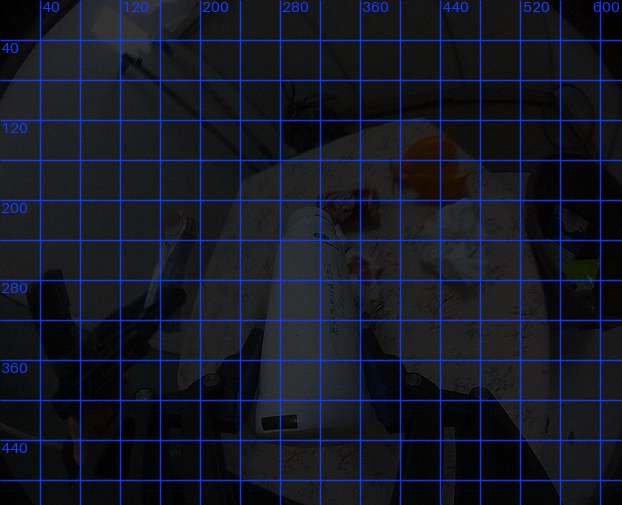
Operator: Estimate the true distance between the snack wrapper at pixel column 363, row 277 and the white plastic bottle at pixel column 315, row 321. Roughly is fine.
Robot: about 215 mm
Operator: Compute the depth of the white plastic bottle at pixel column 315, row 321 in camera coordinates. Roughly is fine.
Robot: about 97 mm
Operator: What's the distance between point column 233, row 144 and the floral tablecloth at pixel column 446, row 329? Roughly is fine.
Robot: about 719 mm
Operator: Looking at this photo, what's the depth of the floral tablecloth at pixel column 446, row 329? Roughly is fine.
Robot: about 239 mm
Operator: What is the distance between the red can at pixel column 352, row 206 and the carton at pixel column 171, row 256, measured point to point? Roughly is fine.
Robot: about 231 mm
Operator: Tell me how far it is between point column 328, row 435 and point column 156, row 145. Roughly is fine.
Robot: about 718 mm
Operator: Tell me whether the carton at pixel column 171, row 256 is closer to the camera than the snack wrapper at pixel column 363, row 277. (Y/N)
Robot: Y
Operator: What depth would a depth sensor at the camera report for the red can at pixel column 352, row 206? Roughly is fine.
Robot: about 312 mm
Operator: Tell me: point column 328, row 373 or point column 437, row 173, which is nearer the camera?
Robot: point column 328, row 373
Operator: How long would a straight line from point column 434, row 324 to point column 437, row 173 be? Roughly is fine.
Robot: about 199 mm
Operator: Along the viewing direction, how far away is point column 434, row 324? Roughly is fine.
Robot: about 248 mm
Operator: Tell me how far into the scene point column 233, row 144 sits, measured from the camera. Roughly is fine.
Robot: about 628 mm
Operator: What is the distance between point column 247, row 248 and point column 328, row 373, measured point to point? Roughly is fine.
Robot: about 409 mm
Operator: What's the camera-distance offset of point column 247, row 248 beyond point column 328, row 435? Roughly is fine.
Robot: about 389 mm
